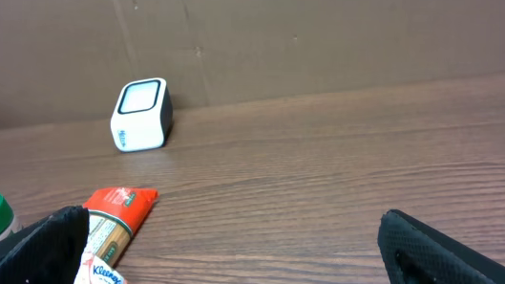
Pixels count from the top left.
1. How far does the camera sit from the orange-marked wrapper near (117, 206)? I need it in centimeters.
35.7
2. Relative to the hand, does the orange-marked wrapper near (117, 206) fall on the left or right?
left
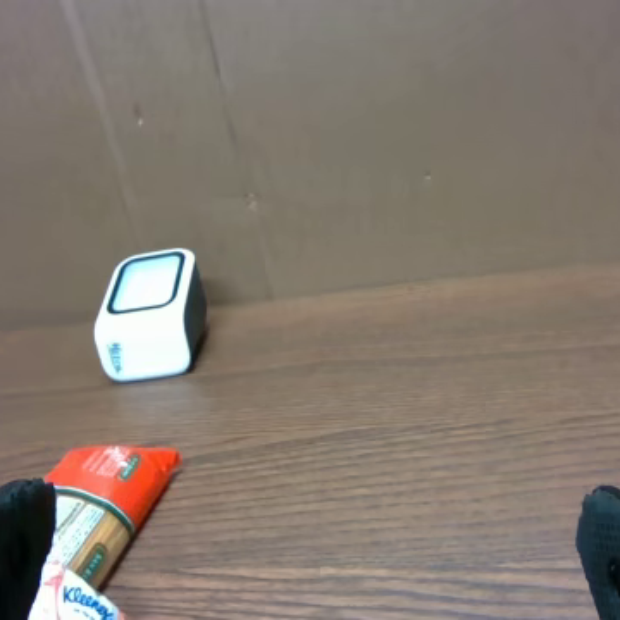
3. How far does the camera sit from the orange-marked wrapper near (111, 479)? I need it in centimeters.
35.7
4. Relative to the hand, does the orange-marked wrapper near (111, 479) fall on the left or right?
left
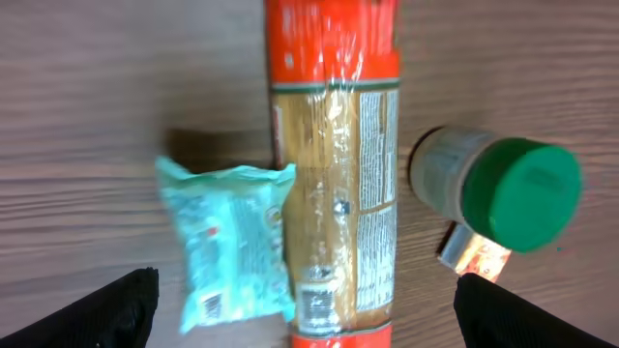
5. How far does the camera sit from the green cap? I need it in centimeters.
17.1
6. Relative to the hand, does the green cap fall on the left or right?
right
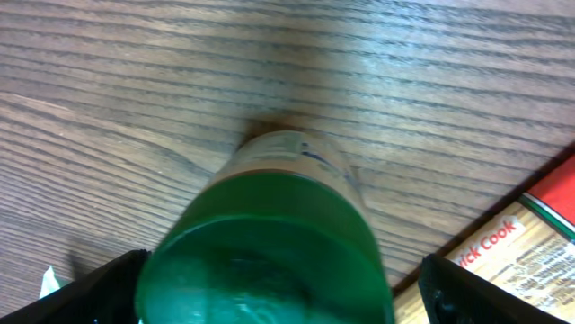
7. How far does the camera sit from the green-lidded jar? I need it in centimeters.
6.8
